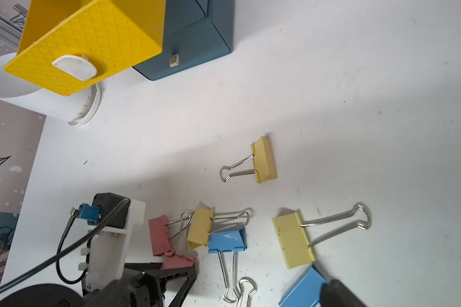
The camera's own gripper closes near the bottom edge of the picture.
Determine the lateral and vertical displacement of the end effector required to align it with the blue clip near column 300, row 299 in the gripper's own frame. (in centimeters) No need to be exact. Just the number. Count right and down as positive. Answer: [8, 14]
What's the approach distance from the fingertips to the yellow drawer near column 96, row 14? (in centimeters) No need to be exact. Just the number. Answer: 17
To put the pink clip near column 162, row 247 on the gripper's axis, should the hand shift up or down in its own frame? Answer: down
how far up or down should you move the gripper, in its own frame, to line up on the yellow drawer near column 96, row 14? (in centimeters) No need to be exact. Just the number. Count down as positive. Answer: -10
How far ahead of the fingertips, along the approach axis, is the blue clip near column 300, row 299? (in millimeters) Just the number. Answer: 91
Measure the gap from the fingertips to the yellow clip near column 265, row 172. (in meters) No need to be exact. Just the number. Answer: 0.21
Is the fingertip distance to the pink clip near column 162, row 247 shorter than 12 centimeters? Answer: no
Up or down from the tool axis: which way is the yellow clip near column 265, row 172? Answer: down
